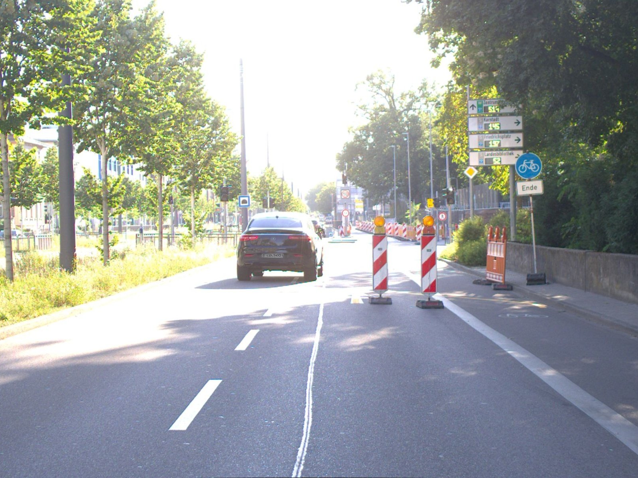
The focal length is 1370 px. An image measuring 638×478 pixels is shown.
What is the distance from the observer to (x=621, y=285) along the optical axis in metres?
24.6

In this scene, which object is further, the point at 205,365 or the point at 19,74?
the point at 19,74

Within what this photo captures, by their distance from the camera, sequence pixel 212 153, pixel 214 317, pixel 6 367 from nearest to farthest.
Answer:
pixel 6 367 → pixel 214 317 → pixel 212 153

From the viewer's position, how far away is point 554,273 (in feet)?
106

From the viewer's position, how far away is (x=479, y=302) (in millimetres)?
27045

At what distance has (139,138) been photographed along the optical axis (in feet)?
108

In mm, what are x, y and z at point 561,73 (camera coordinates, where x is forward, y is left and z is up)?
(25811, -4578, 3107)

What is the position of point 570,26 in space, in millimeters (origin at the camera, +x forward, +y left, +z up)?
(29550, -5437, 4567)

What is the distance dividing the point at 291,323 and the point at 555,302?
7.44m

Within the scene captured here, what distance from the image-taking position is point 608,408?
11306 millimetres

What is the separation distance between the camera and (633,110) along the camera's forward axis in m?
30.4

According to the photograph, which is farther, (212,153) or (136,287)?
(212,153)

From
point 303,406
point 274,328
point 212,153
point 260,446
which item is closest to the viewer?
point 260,446

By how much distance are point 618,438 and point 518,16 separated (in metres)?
17.0

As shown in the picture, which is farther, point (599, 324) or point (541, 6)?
point (541, 6)

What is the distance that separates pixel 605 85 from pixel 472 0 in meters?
5.94

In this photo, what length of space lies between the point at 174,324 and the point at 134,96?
1406cm

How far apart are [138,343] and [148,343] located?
12 cm

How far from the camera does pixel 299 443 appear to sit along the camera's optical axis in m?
9.52

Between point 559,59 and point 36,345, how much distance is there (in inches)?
509

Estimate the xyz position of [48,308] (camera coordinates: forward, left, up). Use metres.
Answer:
(21.01, 4.16, -1.06)

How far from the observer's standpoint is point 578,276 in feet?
95.3

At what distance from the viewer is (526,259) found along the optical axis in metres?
37.1
